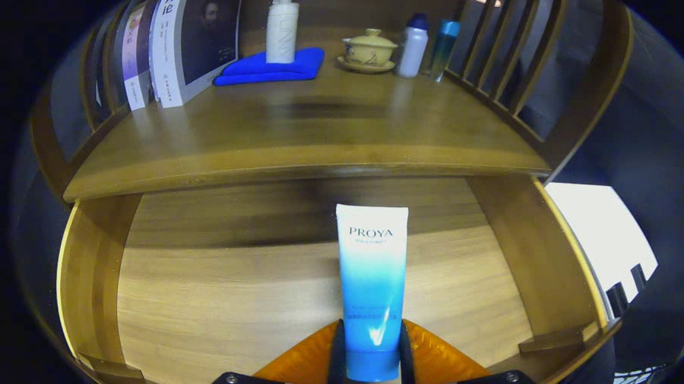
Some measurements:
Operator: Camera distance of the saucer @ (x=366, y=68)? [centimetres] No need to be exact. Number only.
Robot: 28
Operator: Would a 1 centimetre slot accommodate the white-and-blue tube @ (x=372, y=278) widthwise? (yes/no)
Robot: no
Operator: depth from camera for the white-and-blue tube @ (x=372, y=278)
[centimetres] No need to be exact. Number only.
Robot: 12
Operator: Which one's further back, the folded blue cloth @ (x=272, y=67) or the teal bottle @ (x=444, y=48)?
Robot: teal bottle
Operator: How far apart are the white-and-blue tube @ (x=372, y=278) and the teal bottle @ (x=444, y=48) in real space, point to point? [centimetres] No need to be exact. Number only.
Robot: 40
